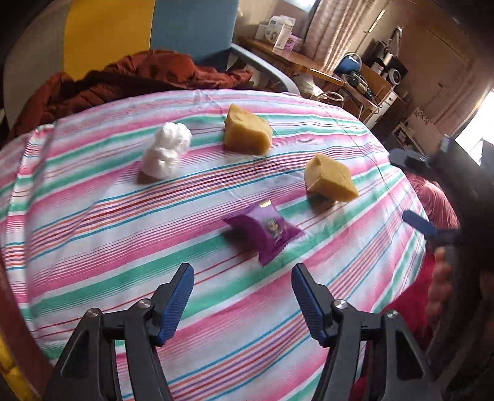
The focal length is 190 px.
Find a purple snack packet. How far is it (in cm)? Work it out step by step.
Position in the image: (262, 231)
Endpoints: (247, 207), (283, 249)
Apparent size = sqrt((283 - 247)^2 + (249 - 207)^2) = 55 px
True size: about 5.2 cm
Depth = focal length * true size / apparent size = 190 * 5.2 / 55 = 18.0 cm
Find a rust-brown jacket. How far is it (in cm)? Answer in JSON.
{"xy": [123, 80], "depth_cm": 26.9}
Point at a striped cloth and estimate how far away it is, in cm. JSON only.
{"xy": [93, 247], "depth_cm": 13.3}
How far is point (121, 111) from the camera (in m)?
0.225
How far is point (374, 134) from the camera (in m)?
1.921
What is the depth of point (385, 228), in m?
0.264
